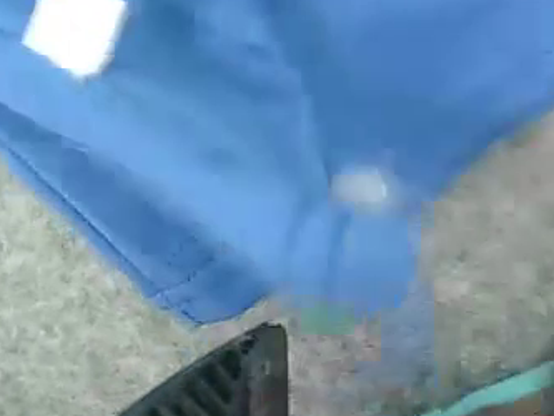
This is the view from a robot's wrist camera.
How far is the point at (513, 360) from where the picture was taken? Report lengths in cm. 22.1
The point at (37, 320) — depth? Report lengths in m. 0.220
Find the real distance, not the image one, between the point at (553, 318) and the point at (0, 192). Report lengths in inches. 6.2
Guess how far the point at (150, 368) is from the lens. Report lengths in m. 0.225
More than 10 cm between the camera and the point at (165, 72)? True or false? True
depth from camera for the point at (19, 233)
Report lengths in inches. 8.3
